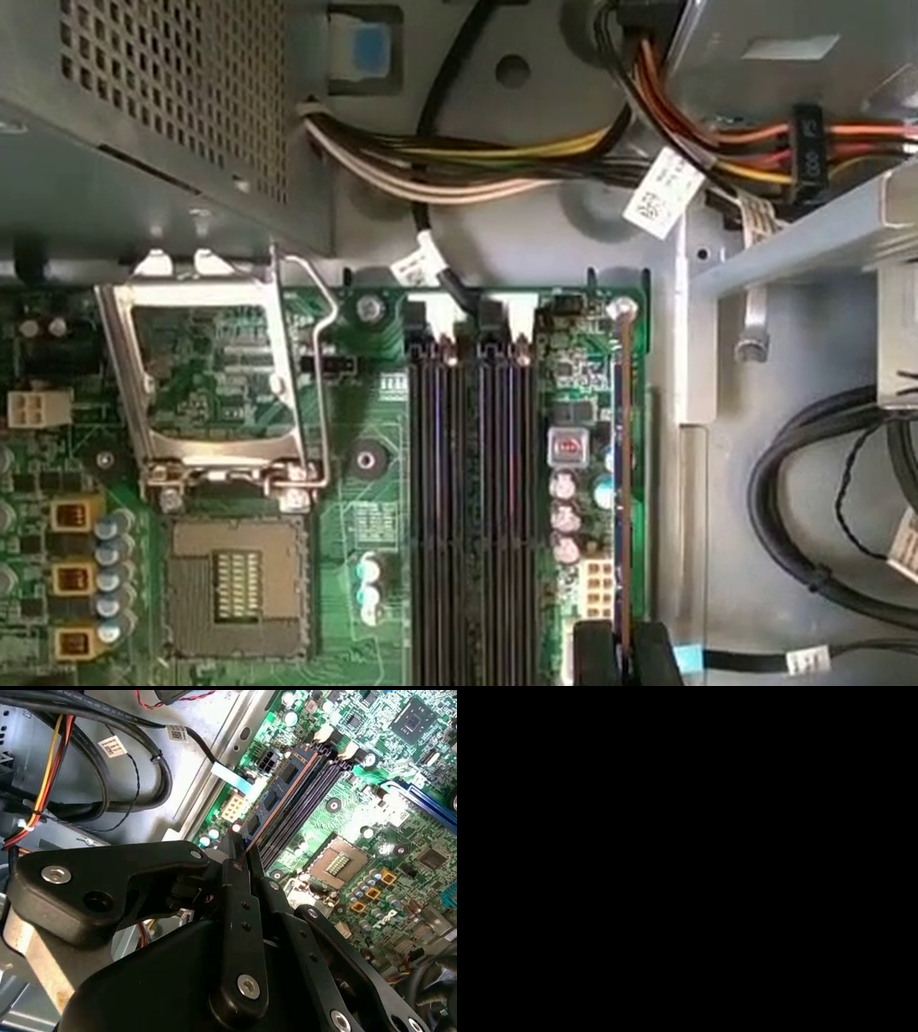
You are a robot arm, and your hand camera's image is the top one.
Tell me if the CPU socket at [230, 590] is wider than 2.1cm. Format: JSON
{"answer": true}
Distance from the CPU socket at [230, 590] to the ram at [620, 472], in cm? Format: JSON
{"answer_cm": 11.8}
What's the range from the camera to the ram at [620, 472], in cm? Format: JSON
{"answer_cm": 22.9}
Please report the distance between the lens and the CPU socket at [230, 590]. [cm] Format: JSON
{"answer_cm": 23.2}
